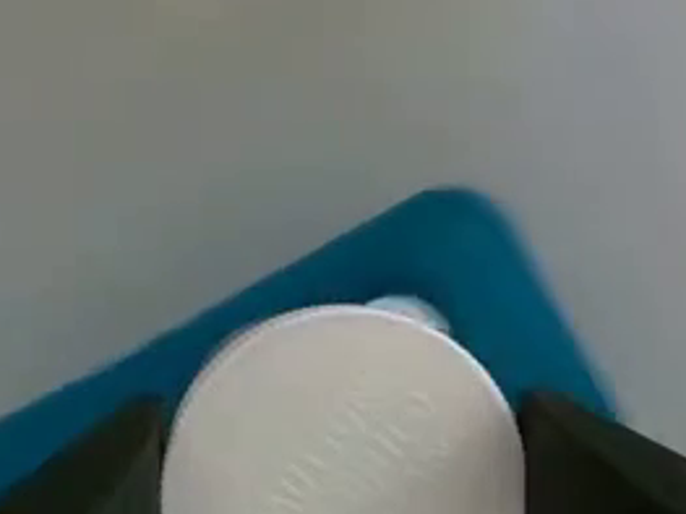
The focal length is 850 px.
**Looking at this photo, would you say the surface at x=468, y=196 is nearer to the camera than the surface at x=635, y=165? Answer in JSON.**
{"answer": true}

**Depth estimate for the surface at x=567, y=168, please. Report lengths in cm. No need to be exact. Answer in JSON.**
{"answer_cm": 31}

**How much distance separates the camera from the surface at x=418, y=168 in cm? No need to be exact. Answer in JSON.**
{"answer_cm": 31}

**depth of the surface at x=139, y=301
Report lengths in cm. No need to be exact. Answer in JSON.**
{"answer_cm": 29}

